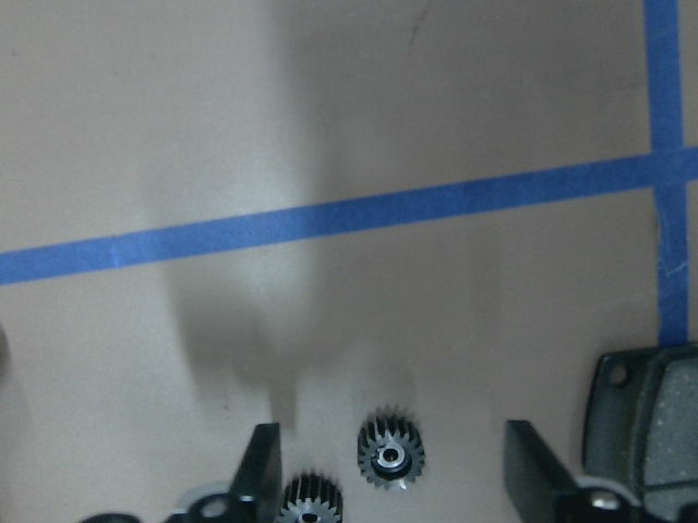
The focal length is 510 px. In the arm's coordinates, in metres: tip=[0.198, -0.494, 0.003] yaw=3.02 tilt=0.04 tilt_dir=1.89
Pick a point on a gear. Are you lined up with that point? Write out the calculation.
Gear: at (390, 451)
Where the gripper would land: (390, 439)
Error right in the image ≈ 0.001 m
Error up in the image ≈ -0.005 m
Image right, in the arm's axes = (cos(yaw), sin(yaw)) = (cos(3.02), sin(3.02)) = (-0.993, 0.121)
Image up, in the arm's axes = (-sin(yaw), cos(yaw)) = (-0.121, -0.993)
Move = error right * image right + error up * image up = 0.001 * (-0.993, 0.121) + (-0.005) * (-0.121, -0.993) = (0.000, 0.005) m
Target = tip + move = (0.198, -0.494) + (0.000, 0.005) = (0.198, -0.489) m
Length of the move = sqrt(0.000^2 + 0.005^2) = 0.005 m
Lined up (within 0.02 m)? 0.005 < 0.02, so yes
